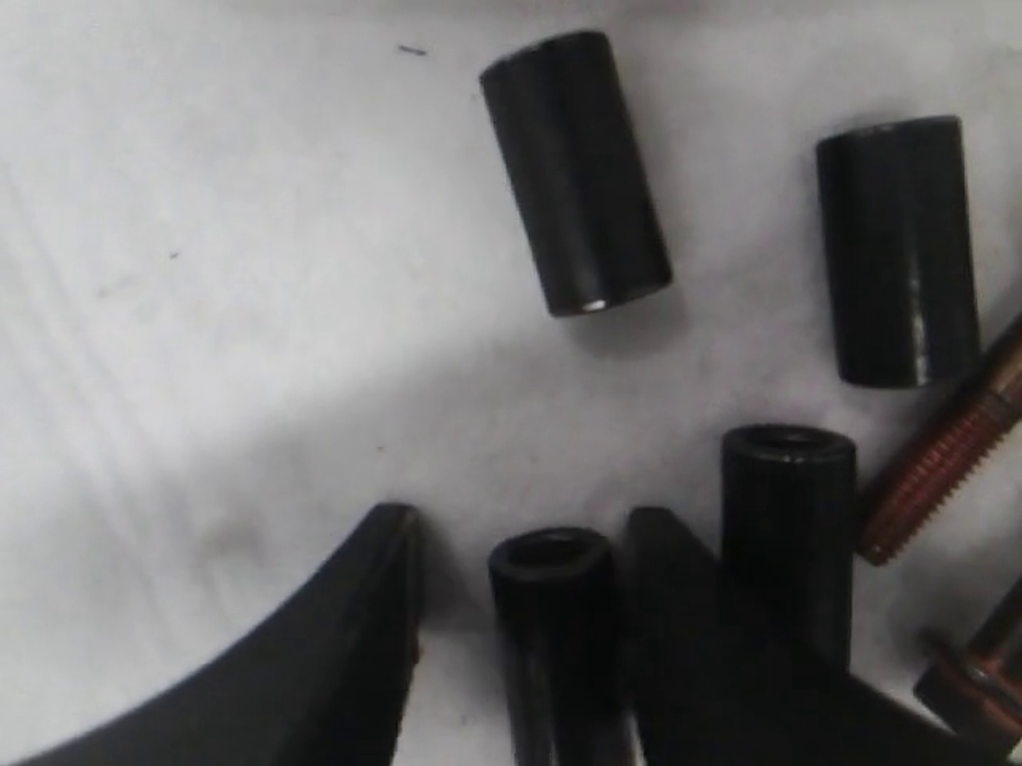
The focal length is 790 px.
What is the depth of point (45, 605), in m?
0.12
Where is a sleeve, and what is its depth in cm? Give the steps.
Location: (551, 640)
Edges: (504, 656), (621, 643)
Span in pixels = sqrt((621 - 504)^2 + (656 - 643)^2) = 118 px
True span ≈ 1.6 cm
Distance = focal length * true span / span in pixels = 790 * 1.6 / 118 = 10.7 cm
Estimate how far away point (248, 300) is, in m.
0.11
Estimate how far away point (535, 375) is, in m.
0.11
